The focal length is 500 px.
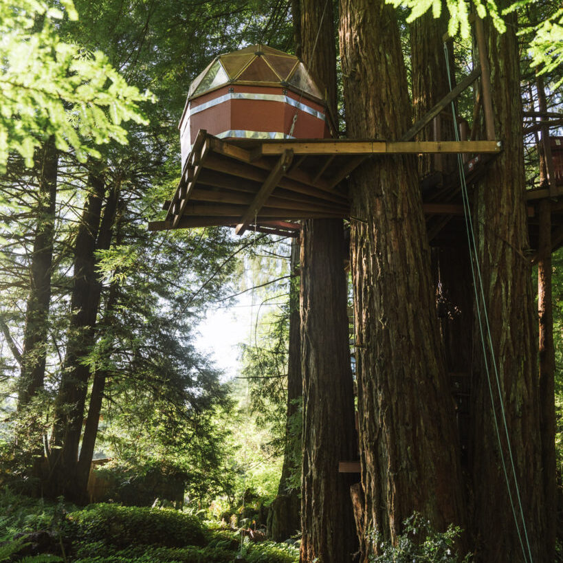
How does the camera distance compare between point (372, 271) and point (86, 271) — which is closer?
point (372, 271)

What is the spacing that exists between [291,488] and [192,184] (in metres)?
5.61

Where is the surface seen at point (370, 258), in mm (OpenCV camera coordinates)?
(899, -228, 5039)

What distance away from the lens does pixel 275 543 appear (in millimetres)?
8133

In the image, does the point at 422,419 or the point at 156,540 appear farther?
the point at 156,540

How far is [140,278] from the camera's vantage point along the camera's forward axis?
10461 mm

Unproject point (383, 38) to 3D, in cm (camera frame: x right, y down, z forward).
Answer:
(116, -276, 568)

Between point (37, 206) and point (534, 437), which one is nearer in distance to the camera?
point (534, 437)

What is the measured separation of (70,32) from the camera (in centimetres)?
732

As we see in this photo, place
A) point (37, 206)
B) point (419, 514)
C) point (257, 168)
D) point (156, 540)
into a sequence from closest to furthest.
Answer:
point (419, 514) < point (257, 168) < point (156, 540) < point (37, 206)

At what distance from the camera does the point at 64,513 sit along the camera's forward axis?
7418mm

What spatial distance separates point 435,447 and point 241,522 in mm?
7584

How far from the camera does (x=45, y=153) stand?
9.60m

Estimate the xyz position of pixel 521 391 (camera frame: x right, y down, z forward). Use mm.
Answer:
(2308, 1058, 4820)

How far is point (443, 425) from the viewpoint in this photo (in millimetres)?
4531

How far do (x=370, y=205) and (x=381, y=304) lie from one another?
1059 mm

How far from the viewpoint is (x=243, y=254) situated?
1207cm

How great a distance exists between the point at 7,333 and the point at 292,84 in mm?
8337

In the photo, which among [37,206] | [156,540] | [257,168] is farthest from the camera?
[37,206]

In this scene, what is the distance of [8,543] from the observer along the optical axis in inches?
203

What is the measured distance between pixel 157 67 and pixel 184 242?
11.7 feet

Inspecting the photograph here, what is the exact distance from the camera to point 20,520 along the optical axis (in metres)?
7.09

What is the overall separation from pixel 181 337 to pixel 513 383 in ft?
24.6
